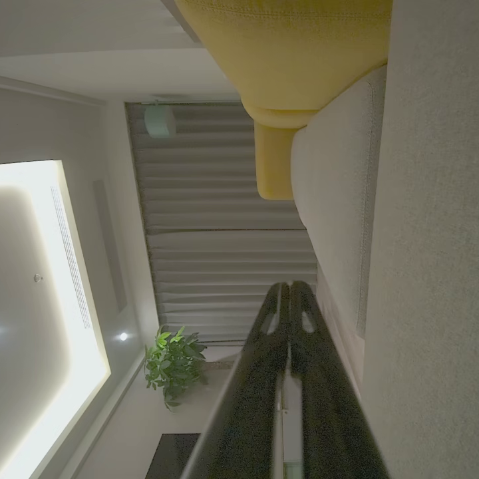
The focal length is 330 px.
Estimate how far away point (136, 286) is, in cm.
402.4
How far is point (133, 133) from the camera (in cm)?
358.7
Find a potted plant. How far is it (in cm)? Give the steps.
Position in the image: (175, 358)
Endpoints: (175, 334), (176, 405)
Size in pixels = √((176 - 175)² + (405 - 334)²) = 71 px
Physical size ≈ 75.4 cm
Depth = focal length · physical size / size in pixels = 330 · 75.4 / 71 = 350.5 cm
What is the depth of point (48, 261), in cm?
260.8
